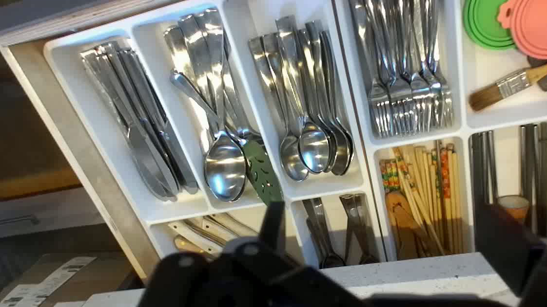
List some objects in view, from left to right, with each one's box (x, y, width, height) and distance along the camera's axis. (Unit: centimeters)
1. silver spoon: [195, 9, 52, 192]; 48.6 cm
2. silver spoon: [249, 34, 61, 147]; 43.9 cm
3. silver spoon: [276, 16, 54, 157]; 46.9 cm
4. silver spoon: [314, 30, 38, 146]; 44.1 cm
5. silver fork: [353, 0, 37, 138]; 44.4 cm
6. silver fork: [377, 0, 36, 135]; 44.1 cm
7. silver fork: [397, 0, 33, 133]; 43.8 cm
8. silver fork: [411, 0, 31, 131]; 44.4 cm
9. silver fork: [428, 0, 26, 127]; 44.1 cm
10. green silicone lid: [463, 0, 52, 50]; 40.8 cm

